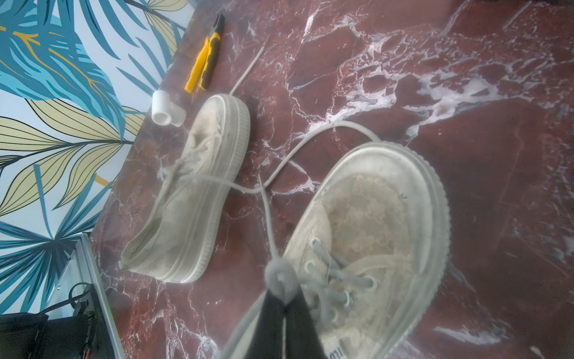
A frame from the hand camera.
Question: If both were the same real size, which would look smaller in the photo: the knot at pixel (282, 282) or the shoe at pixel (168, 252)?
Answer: the shoe

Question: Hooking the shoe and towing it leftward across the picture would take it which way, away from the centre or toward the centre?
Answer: away from the centre

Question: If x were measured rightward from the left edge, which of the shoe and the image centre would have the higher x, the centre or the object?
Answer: the centre

